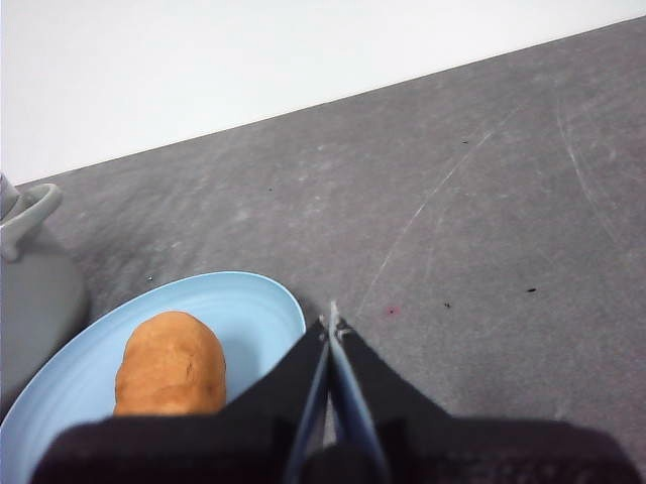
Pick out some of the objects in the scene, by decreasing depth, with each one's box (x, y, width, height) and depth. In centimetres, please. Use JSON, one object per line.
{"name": "gray pot", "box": [0, 175, 89, 243], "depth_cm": 33.1}
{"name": "light blue plate", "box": [0, 272, 305, 212], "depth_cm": 32.9}
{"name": "orange bread roll", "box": [114, 312, 112, 103], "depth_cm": 24.0}

